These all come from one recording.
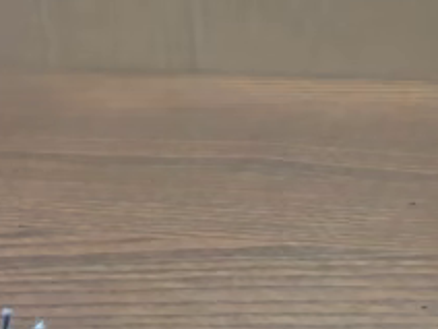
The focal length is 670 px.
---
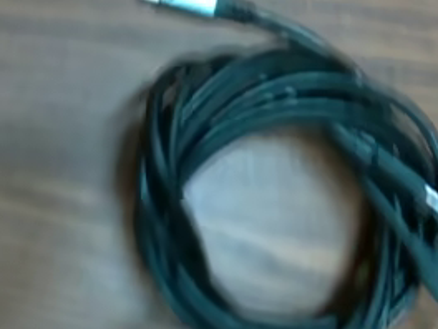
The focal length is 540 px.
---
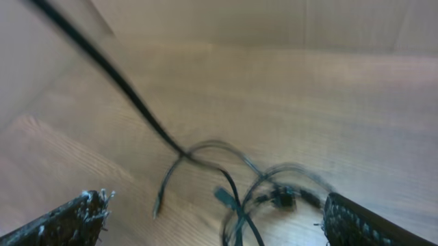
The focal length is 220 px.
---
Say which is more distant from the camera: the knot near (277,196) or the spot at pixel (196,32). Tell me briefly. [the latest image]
The spot at pixel (196,32) is the more distant one.

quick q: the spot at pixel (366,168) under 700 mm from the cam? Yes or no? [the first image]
Yes

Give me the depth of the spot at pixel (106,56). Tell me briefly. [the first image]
It's roughly 667 mm from the lens.

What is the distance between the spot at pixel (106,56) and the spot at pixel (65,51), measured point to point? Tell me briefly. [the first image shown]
Straight line: 40 mm.

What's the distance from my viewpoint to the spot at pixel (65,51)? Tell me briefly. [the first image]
Somewhere near 674 mm.

